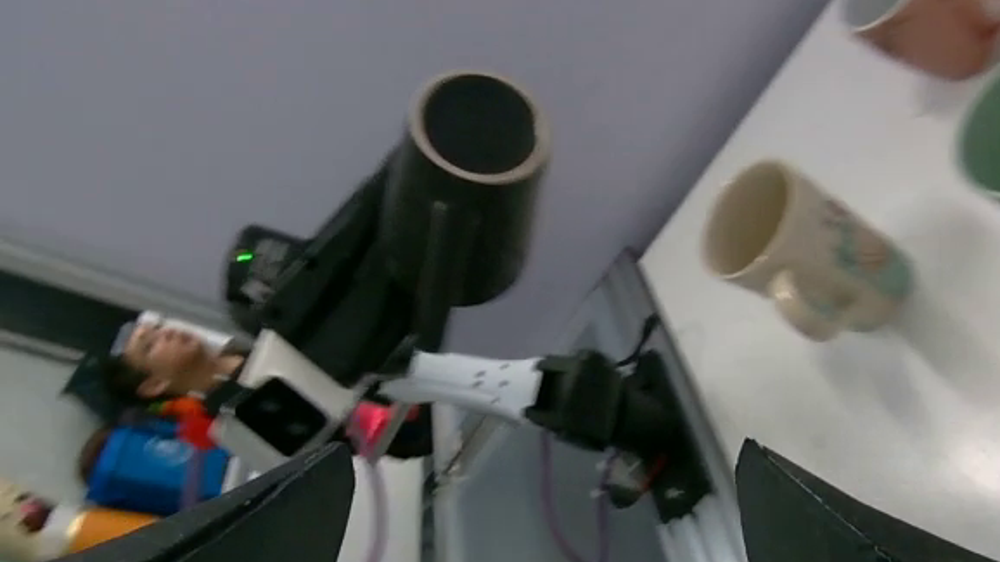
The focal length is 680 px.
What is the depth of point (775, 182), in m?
0.494
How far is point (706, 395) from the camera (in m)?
0.673
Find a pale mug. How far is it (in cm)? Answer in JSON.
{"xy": [782, 239], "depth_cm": 44.6}
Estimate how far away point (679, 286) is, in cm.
77.8
